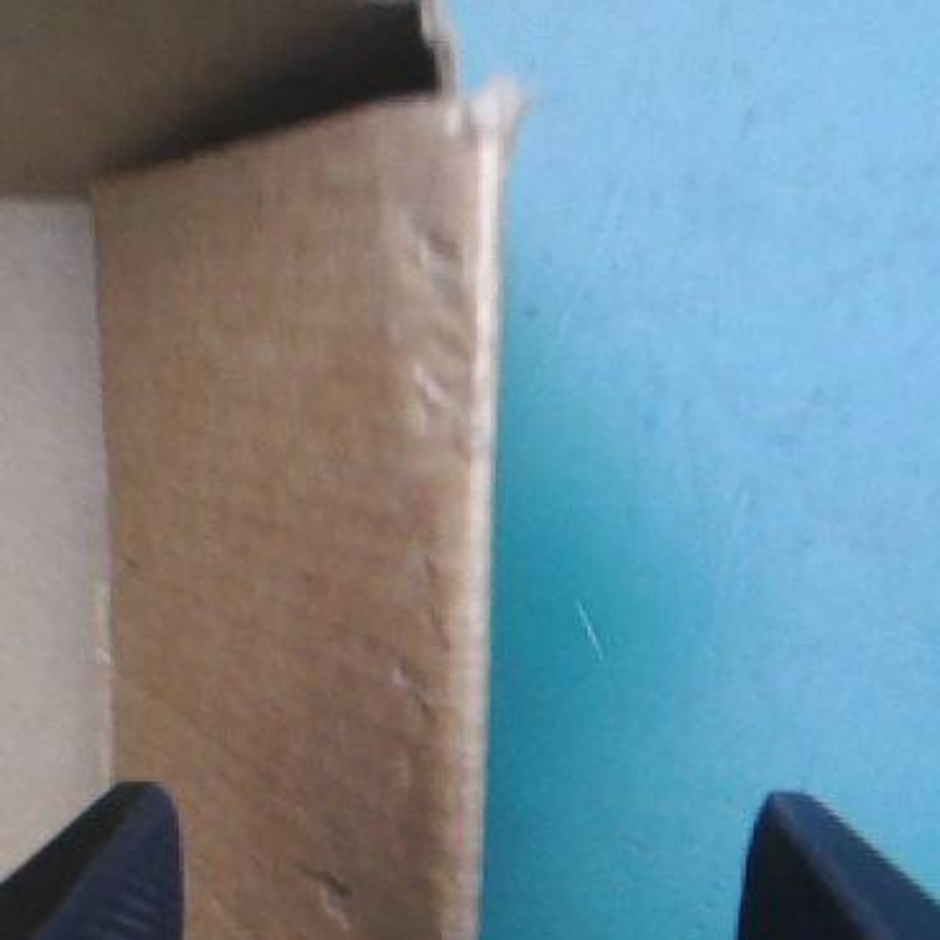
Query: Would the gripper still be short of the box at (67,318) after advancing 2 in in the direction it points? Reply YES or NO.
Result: YES
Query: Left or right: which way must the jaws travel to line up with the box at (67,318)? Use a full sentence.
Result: Relative to the end effector, the box at (67,318) falls on the left.
